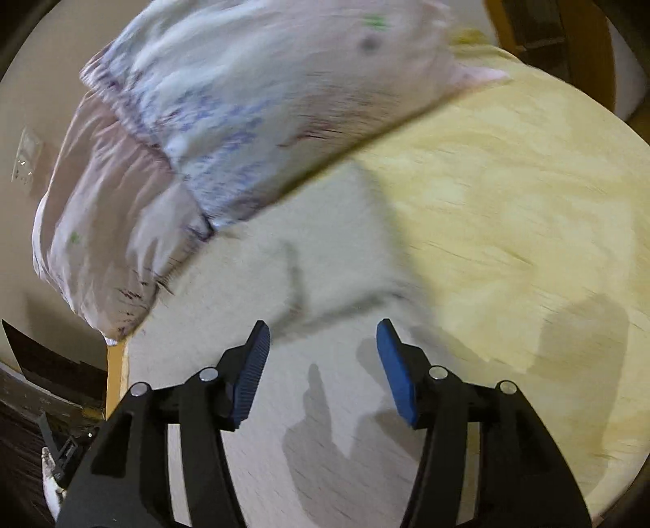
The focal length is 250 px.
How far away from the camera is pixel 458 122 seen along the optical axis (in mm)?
212

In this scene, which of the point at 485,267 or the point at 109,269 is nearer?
the point at 485,267

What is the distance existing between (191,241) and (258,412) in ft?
0.90

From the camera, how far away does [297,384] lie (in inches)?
6.82

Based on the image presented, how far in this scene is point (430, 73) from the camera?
0.694 ft

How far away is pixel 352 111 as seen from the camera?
23.4 cm

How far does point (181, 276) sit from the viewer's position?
363mm

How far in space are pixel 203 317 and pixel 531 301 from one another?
1.071 feet

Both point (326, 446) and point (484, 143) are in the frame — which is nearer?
point (326, 446)

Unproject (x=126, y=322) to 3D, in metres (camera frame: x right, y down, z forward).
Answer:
(-0.442, 0.125, 0.421)

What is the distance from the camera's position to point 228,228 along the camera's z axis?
318 mm

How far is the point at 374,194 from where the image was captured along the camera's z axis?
220 millimetres

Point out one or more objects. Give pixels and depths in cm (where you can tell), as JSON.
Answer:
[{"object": "yellow bedspread", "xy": [507, 211], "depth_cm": 14.8}, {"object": "sweater", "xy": [325, 271], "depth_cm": 21.1}, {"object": "plain wall", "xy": [24, 81]}]

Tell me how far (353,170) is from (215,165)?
0.16 meters

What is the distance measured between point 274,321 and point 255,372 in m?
0.12

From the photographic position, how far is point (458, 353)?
0.427 feet

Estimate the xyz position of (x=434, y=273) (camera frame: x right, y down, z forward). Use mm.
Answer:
(77, 4, 164)

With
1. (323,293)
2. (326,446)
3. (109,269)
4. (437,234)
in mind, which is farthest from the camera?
(109,269)
